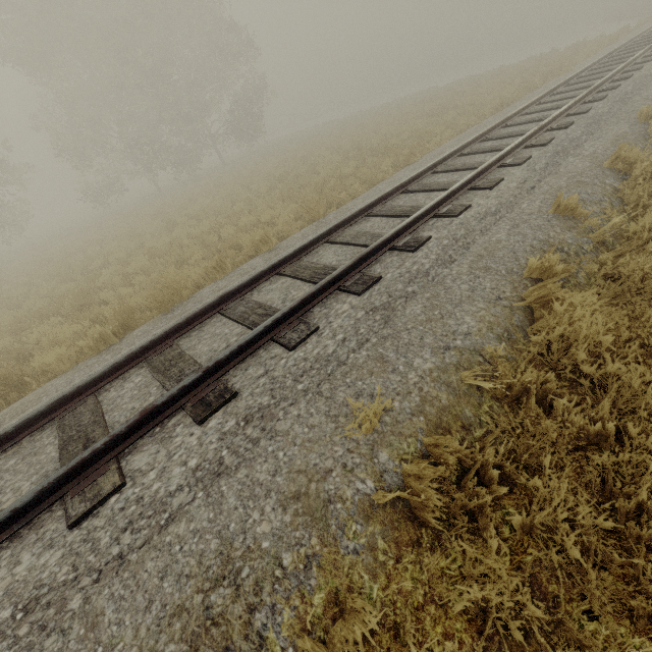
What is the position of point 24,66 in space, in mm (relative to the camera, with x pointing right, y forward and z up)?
(-19493, 21109, 16789)

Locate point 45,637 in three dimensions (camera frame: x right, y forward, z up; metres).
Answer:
(-1.93, 2.24, -2.14)

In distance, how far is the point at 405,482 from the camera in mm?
2549

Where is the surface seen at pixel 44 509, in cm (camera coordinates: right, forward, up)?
(-249, 288, -163)

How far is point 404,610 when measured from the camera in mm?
2148

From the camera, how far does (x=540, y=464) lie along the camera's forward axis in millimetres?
2504

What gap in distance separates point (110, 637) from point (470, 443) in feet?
9.59

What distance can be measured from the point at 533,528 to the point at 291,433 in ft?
6.43

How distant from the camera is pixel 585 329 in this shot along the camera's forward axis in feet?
9.45

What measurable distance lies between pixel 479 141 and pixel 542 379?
832cm

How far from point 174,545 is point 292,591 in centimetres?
100

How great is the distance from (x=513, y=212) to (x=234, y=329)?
15.7 feet

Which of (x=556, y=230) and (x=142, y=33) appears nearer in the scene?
(x=556, y=230)

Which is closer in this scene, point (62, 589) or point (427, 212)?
point (62, 589)

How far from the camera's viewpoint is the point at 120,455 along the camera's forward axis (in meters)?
3.24

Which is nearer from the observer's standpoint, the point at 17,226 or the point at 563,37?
the point at 17,226

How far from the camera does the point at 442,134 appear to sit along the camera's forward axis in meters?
12.3

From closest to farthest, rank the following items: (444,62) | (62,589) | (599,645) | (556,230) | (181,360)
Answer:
(599,645) → (62,589) → (181,360) → (556,230) → (444,62)

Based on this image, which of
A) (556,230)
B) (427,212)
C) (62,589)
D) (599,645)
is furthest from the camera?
(427,212)

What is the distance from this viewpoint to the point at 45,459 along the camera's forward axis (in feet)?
11.6

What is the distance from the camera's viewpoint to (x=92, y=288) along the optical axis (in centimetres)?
1000

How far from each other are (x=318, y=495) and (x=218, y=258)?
231 inches
